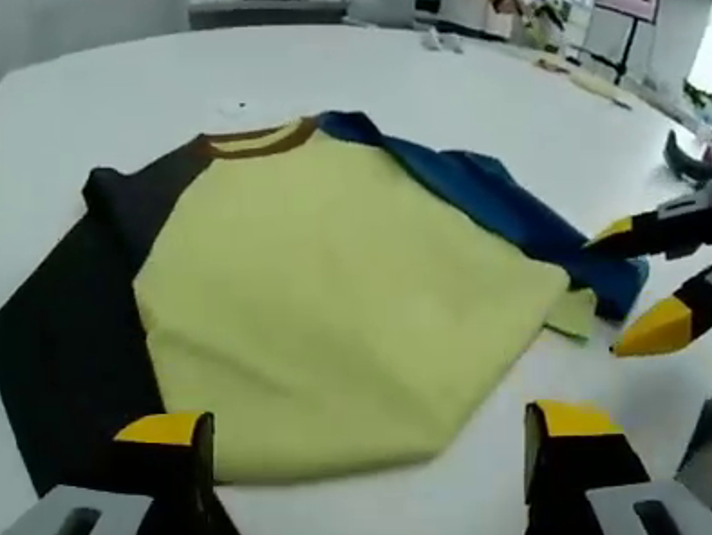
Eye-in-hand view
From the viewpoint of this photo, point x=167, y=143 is three hundred sixty-three millimetres away.
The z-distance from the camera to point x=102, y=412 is one hundred sixty millimetres.
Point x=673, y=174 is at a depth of six hundred ten millimetres.
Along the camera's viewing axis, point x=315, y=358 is two hundred twelve millimetres out.
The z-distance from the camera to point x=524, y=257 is three hundred five millimetres.
